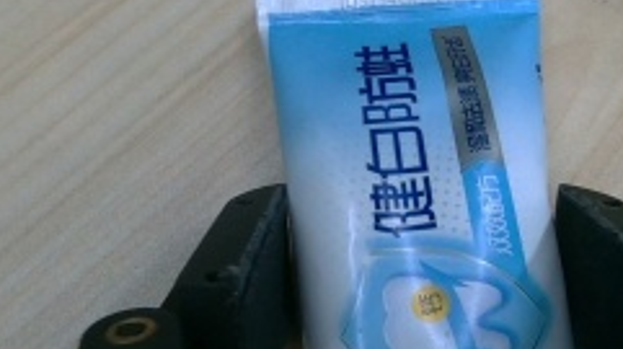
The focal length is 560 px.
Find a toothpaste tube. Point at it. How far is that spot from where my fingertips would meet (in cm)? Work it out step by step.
Where the fingertips would meet: pixel (420, 228), depth ≈ 11.4 cm
Toothpaste tube: pixel (404, 58), depth ≈ 10.7 cm
Ahead = object depth - fingertip depth = 10.7 - 11.4 = -0.7 cm
Right of the fingertips ≈ -0.3 cm
Down from the fingertips ≈ -3.3 cm
Total distance = sqrt(ahead^2 + right^2 + down^2) = sqrt((-0.7)^2 + (-0.3)^2 + (-3.3)^2) = 3.4 cm
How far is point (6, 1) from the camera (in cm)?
12.6
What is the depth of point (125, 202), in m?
0.114
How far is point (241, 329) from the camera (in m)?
0.068
